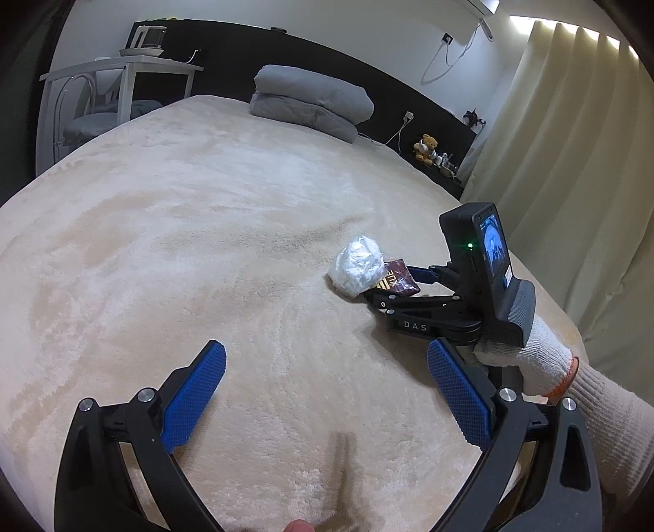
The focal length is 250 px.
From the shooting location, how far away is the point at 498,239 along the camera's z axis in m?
0.18

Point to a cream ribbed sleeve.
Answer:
(613, 422)

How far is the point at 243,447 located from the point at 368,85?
200.0 centimetres

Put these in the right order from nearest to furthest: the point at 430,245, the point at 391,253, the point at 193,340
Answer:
the point at 193,340 < the point at 391,253 < the point at 430,245

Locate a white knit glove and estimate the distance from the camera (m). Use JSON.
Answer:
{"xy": [527, 356], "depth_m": 0.146}

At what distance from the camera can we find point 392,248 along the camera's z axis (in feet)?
1.22

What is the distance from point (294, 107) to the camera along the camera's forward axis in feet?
3.61

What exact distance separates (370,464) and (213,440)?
4.14 inches

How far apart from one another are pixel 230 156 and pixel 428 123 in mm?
1919

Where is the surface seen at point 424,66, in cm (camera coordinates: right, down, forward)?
(77.6, -166.0, 140.0)

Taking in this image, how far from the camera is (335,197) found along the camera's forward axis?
1.484 feet

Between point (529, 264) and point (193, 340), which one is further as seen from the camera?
point (529, 264)

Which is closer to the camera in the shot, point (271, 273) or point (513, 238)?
point (271, 273)

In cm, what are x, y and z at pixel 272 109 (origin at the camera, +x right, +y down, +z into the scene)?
(-28.7, -84.3, 108.2)

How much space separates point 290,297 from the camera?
0.22 metres

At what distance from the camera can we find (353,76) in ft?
4.52

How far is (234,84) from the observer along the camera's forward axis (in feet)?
4.09

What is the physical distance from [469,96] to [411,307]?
246.7 cm

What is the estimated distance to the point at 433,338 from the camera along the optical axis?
0.19 m
